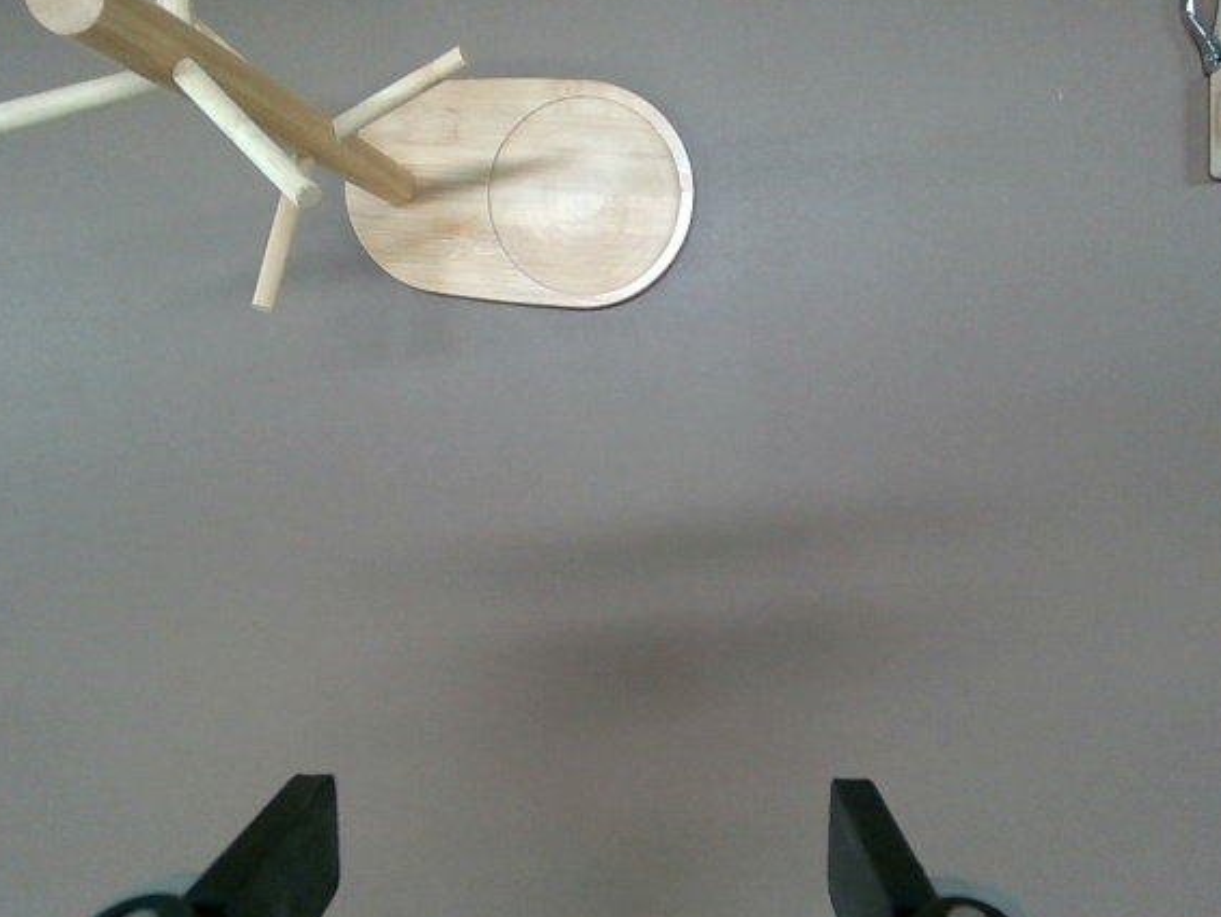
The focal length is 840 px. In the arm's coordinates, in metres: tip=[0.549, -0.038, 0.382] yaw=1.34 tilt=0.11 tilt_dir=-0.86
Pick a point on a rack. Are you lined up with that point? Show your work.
Rack: pixel (570, 197)
Where the gripper would land: (661, 468)
Gap right in the picture ≈ -0.053 m
Gap up in the picture ≈ 0.172 m
Picture right, in the arm's axes = (cos(yaw), sin(yaw)) = (cos(1.34), sin(1.34)) = (0.229, 0.973)
Picture up, in the arm's axes = (-sin(yaw), cos(yaw)) = (-0.973, 0.229)
Move = gap right × picture right + gap up × picture up = -0.053 × (0.229, 0.973) + 0.172 × (-0.973, 0.229) = (-0.179, -0.012) m
Target = tip + move = (0.549, -0.038) + (-0.179, -0.012) = (0.370, -0.050) m
Length of the move = √((-0.179)² + (-0.012)²) = 0.179 m
Lined up (within 0.02 m)? 0.179 ≥ 0.02, so no
